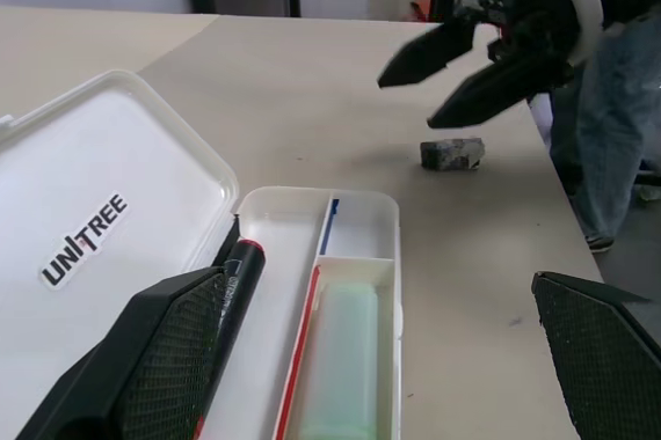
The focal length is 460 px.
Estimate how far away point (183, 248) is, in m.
0.202
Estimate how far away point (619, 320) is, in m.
0.071
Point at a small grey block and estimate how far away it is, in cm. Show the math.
Location: (450, 153)
Edges: (420, 154), (484, 154)
Apparent span = 484 - 420 = 64 px
True span ~ 4.1 cm
Depth = focal length * true span / apparent span = 460 * 4.1 / 64 = 29.5 cm
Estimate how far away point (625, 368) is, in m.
0.070
